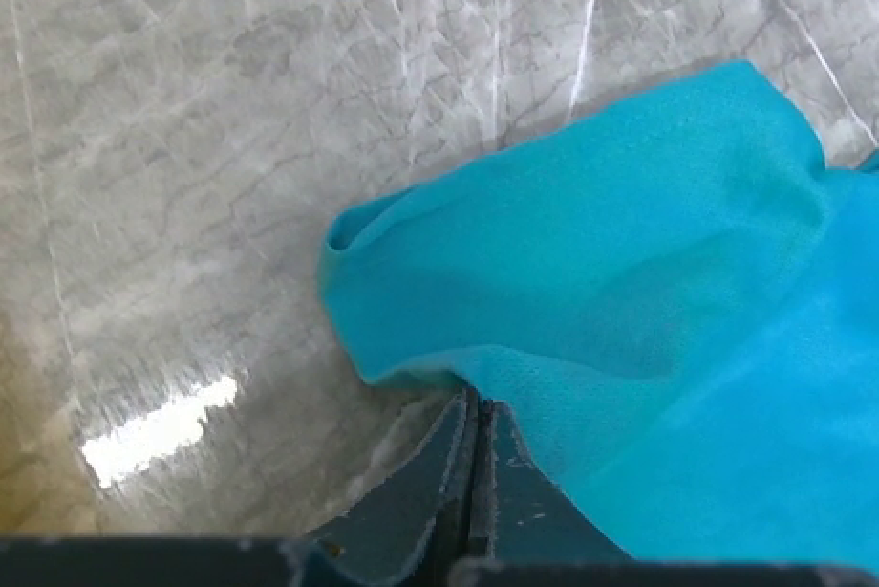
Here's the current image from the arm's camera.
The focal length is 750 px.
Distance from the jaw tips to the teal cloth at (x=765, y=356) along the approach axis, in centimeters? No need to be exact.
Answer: Around 6 cm forward.
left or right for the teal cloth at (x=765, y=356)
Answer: Right, that's it.
